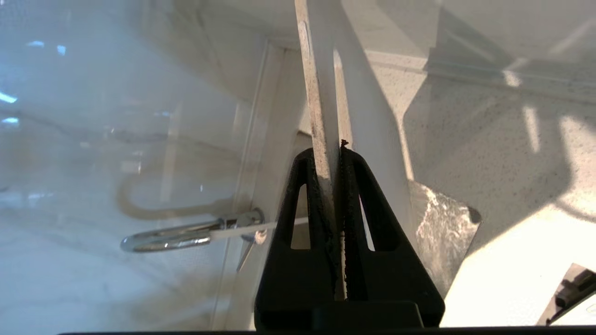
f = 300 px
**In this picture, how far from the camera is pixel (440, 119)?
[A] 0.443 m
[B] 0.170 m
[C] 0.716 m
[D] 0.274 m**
[A] 0.443 m

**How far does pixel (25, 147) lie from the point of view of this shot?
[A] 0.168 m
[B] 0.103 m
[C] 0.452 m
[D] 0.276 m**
[C] 0.452 m

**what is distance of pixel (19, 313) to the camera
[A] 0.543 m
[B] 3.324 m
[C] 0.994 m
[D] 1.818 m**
[A] 0.543 m

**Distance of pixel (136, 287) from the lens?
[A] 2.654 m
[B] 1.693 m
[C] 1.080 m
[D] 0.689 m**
[D] 0.689 m

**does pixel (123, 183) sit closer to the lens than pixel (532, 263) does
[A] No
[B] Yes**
[A] No

